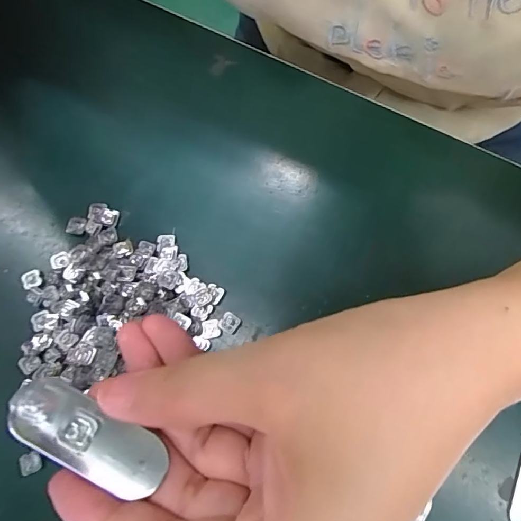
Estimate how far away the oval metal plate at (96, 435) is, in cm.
12.6
